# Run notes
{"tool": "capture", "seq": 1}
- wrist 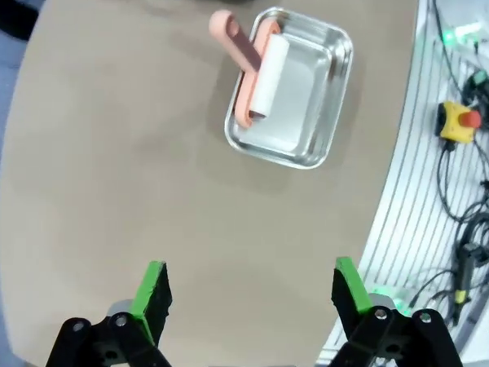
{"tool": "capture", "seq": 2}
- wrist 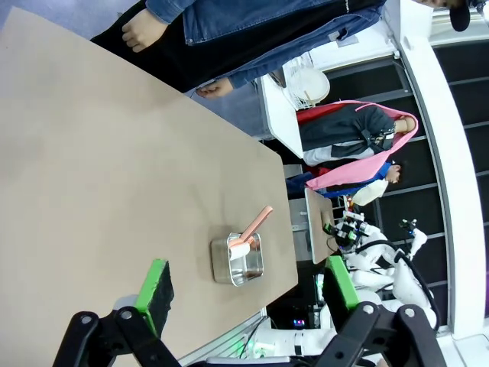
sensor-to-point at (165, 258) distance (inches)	19.8
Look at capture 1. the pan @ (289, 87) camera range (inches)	15.0
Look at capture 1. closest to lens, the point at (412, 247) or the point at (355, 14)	point at (355, 14)
